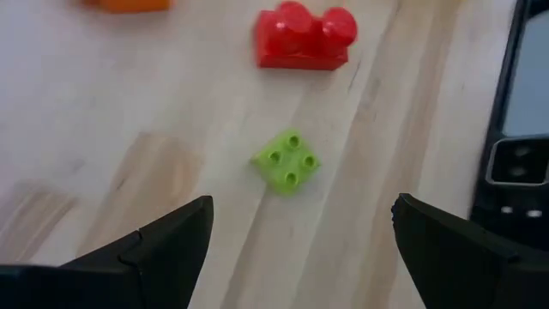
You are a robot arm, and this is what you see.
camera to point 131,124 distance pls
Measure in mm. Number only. 163
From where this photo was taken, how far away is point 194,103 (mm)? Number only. 176
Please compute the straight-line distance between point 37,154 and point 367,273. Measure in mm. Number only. 225
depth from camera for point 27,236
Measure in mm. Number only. 143
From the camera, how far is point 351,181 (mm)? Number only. 211
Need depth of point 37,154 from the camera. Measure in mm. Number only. 147
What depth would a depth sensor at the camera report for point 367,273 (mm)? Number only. 209
